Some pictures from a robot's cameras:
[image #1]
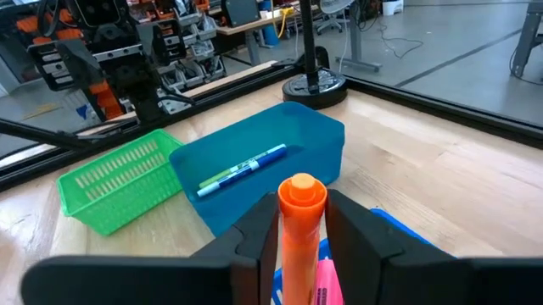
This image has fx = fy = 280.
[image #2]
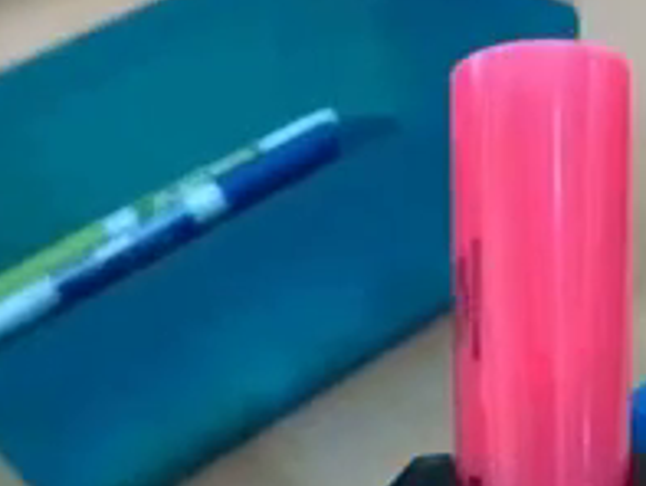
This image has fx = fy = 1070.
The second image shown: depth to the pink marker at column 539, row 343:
0.097 meters
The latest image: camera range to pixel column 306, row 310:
0.261 meters
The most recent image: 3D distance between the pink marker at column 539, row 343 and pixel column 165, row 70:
0.263 meters
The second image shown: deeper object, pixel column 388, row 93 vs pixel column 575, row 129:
Pixel column 388, row 93
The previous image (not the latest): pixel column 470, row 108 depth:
0.369 meters
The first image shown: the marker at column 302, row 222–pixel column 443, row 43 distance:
3.561 meters
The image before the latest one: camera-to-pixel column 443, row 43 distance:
2.925 meters
